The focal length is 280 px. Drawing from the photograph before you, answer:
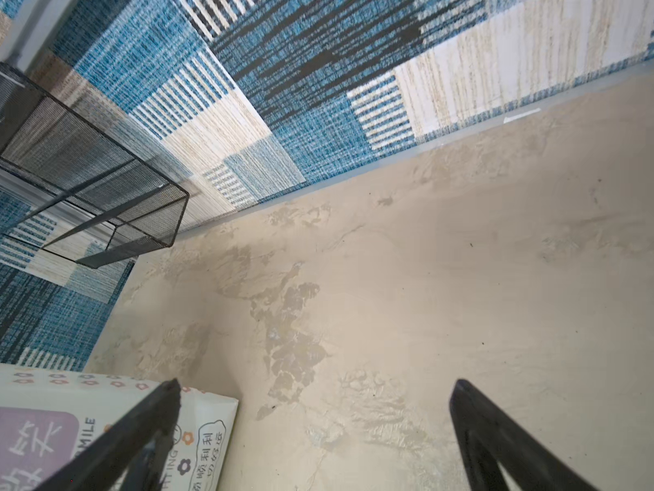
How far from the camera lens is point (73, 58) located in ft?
1.28

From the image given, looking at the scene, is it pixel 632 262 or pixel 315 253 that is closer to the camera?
pixel 632 262

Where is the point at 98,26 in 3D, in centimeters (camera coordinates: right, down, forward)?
(-31.0, -27.7, 35.5)

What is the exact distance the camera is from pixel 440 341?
11.09 inches

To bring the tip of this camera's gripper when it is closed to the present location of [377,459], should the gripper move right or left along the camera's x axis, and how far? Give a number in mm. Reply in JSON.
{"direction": "right", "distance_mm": 51}

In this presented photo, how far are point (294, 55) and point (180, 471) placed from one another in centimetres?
47.2

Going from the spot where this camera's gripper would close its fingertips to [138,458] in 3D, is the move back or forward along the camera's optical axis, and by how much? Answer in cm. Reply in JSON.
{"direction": "back", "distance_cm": 1.8}

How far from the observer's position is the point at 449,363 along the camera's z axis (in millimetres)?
269

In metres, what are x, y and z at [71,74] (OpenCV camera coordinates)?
(-0.404, -0.253, 0.413)

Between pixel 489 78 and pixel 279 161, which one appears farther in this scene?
pixel 279 161

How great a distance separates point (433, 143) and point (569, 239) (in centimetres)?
21.6

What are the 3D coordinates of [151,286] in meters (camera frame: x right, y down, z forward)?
(-0.423, 0.092, 0.643)

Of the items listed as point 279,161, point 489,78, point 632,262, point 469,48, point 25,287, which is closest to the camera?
point 632,262

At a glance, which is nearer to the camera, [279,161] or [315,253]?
[315,253]

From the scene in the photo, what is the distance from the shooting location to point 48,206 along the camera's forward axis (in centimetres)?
57.1

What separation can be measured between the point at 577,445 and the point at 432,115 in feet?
1.24

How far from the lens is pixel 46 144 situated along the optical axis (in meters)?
0.53

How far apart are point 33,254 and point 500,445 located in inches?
37.47

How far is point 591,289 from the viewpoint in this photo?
246 mm

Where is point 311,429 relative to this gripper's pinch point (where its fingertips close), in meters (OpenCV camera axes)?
(-0.012, 0.137, 0.205)

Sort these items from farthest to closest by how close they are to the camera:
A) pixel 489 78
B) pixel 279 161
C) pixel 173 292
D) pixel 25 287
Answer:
pixel 25 287 → pixel 173 292 → pixel 279 161 → pixel 489 78

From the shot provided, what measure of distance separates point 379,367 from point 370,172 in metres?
0.28

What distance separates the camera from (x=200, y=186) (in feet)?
1.94

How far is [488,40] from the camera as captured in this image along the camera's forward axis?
0.34 meters

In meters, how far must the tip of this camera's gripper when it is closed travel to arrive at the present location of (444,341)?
0.23

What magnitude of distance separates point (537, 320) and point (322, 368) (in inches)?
8.58

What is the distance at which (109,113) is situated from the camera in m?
0.47
